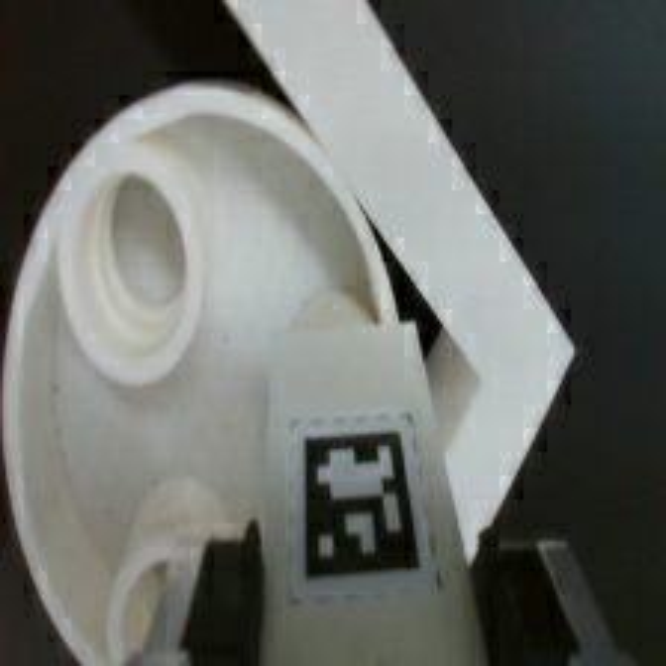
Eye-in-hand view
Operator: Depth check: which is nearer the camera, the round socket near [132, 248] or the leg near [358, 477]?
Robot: The leg is closest.
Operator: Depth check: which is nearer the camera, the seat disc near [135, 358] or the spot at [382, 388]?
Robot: The spot at [382, 388] is closest.
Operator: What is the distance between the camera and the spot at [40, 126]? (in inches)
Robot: Close to 5.0 inches.
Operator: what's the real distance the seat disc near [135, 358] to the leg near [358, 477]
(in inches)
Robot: roughly 2.7 inches
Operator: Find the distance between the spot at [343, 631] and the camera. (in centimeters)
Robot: It's roughly 6.7 centimeters from the lens.
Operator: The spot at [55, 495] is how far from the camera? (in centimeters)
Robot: I'd estimate 13.0 centimeters.
